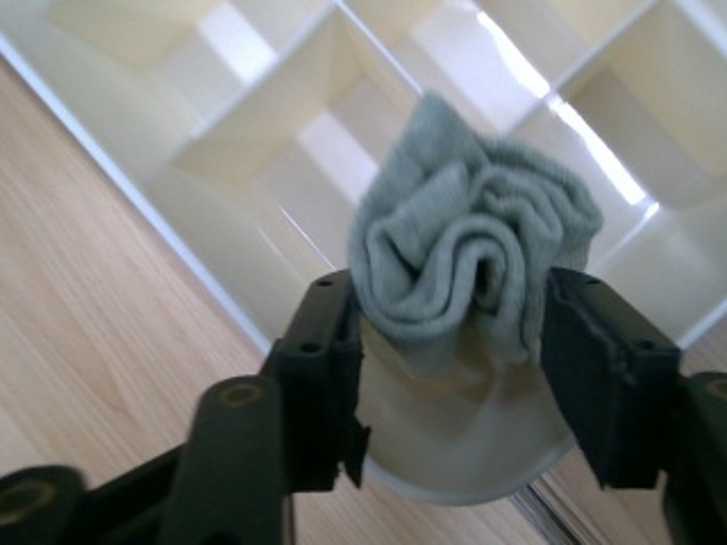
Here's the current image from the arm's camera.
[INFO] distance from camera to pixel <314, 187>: 7.2 inches
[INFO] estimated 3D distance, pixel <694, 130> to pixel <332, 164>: 4.9 inches
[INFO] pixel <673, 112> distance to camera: 6.1 inches
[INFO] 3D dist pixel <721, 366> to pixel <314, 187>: 6.3 inches
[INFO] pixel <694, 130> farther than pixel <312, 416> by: 3.1 inches
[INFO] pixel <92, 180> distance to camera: 7.9 inches
